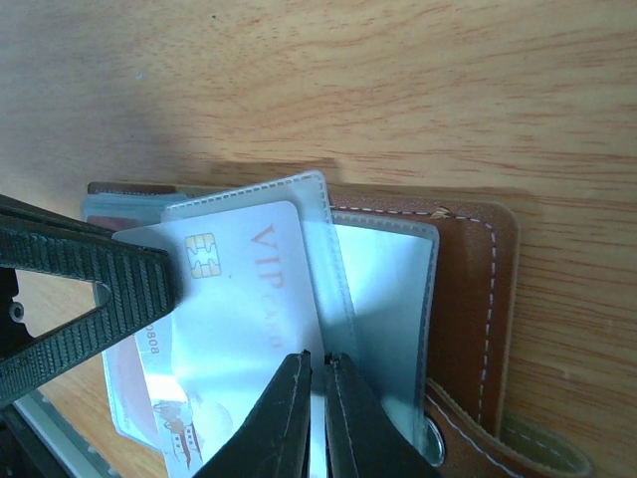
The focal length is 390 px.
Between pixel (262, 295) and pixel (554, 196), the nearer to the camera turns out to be pixel (554, 196).
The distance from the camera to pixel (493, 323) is 2.9 inches.
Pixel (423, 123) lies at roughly 3.0 inches from the camera.
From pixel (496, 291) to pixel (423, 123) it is 1.4 inches.
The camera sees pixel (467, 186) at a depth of 2.9 inches.
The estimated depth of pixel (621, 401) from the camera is 2.5 inches.
